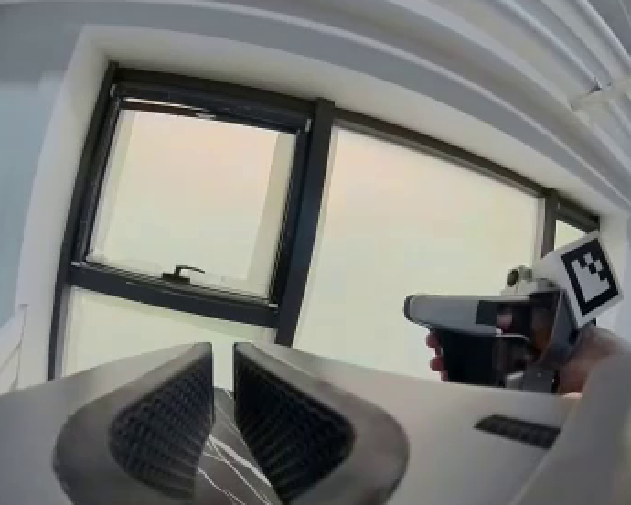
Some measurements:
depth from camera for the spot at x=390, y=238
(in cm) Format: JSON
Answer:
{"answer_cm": 132.5}
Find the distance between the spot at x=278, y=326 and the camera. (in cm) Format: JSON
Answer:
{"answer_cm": 108.2}
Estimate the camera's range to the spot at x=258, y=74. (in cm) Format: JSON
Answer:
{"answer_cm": 90.0}
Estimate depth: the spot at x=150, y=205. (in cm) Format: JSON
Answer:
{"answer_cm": 96.4}
